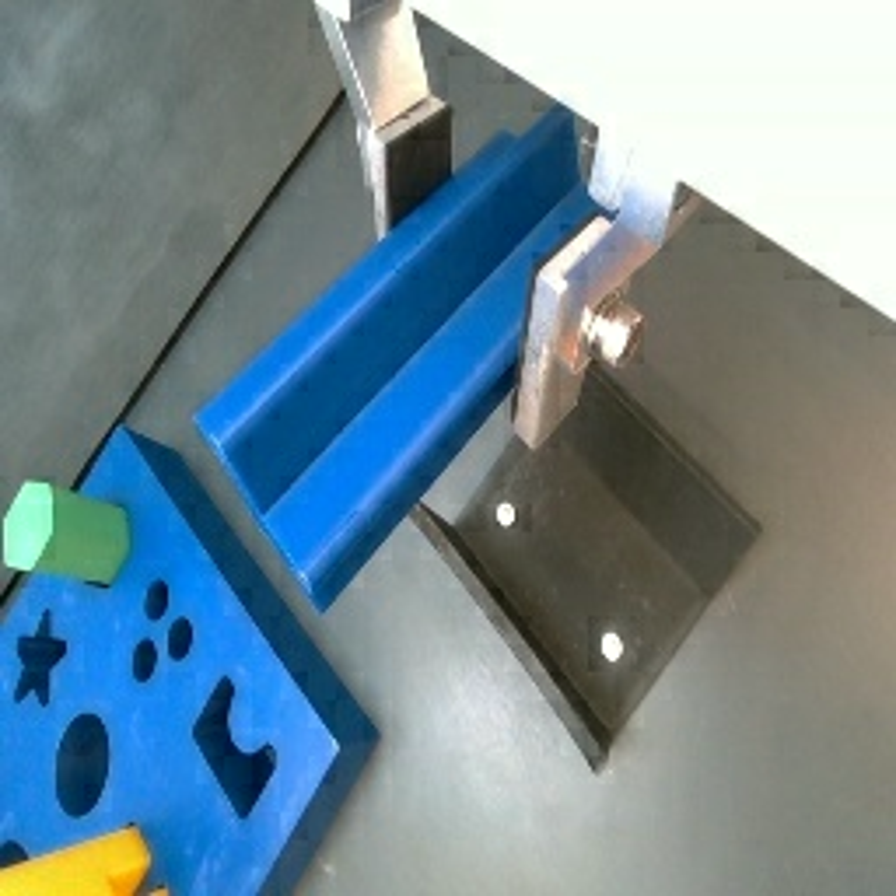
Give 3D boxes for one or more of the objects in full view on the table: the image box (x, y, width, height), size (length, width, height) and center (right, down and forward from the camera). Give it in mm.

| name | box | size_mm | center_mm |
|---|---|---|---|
| black metal bracket | [413, 371, 347, 399] | [117, 105, 62] | [67, 31, 272] |

